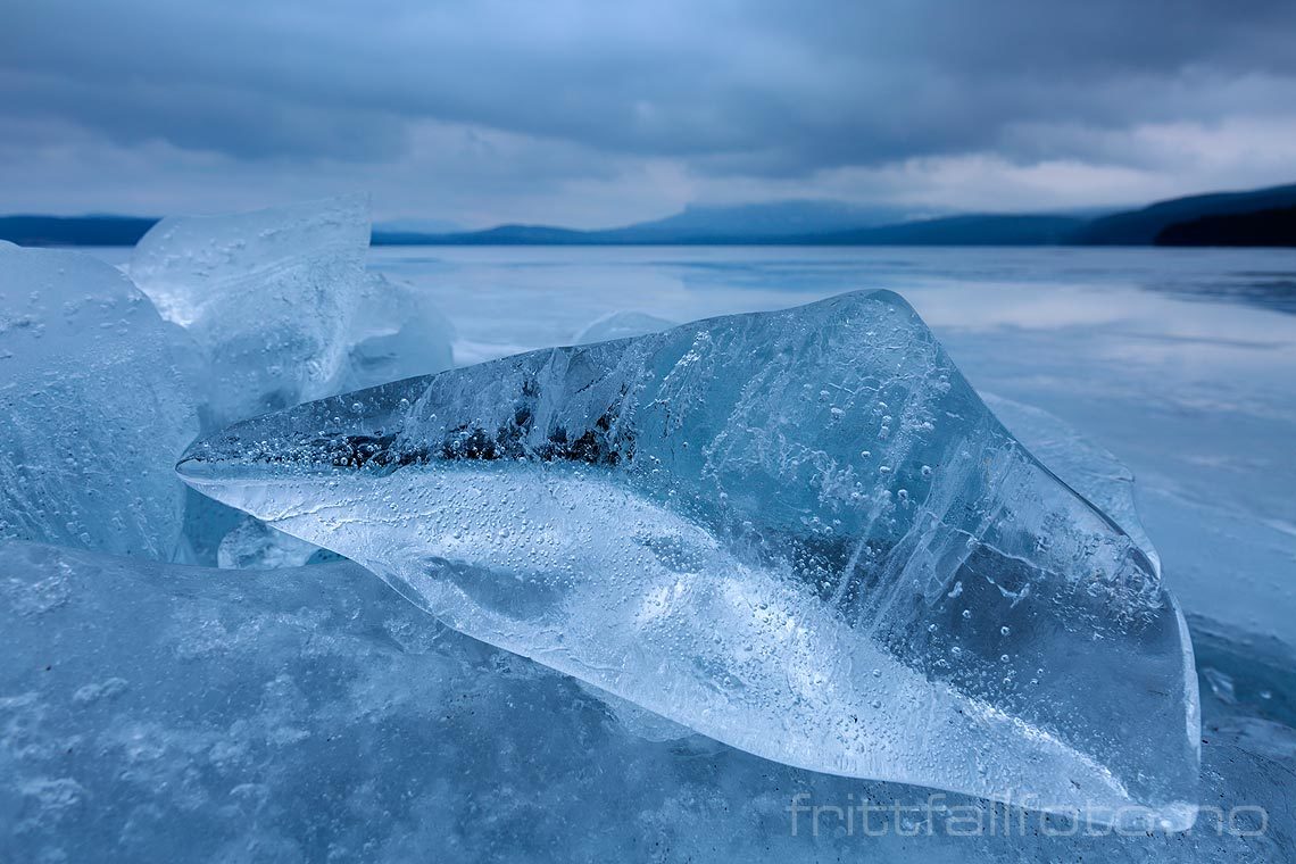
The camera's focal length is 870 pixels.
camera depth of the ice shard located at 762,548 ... 496 millimetres
